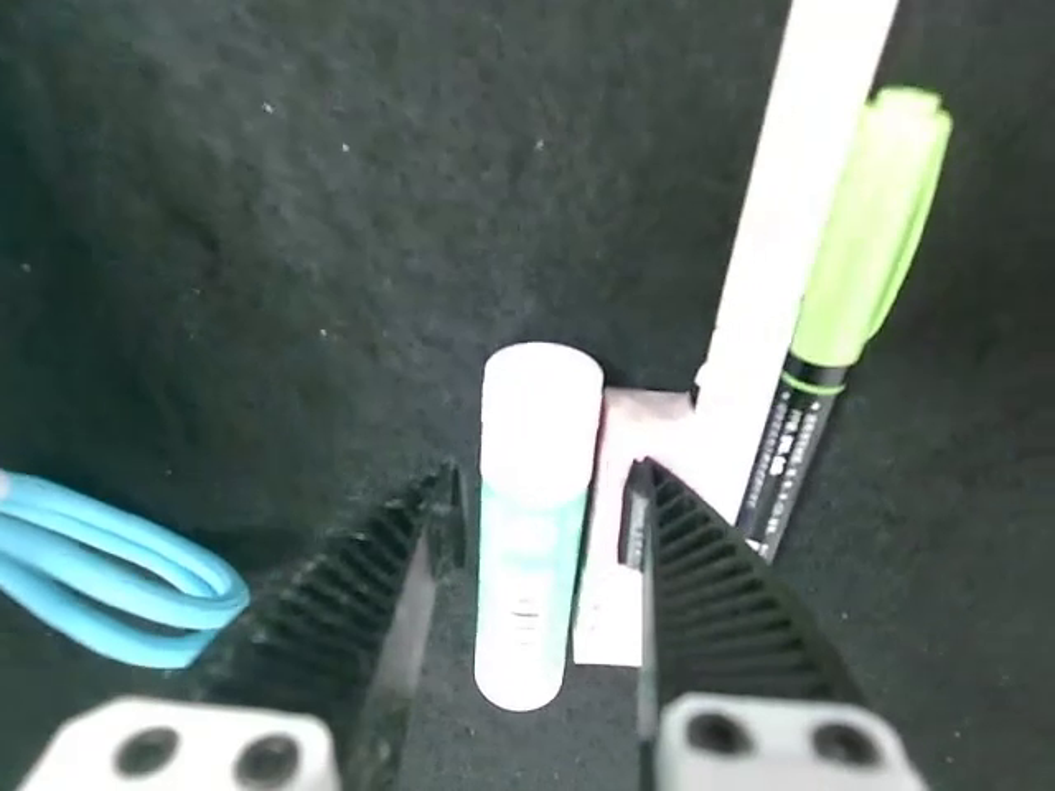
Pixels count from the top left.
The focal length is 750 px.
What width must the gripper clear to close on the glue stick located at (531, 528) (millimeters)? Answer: Around 20 mm across.
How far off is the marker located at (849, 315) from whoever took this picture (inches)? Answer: About 4.6 in.
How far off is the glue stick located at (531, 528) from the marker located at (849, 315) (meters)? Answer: Best guess: 0.065 m.
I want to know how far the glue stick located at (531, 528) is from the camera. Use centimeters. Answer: Its depth is about 13.7 cm.
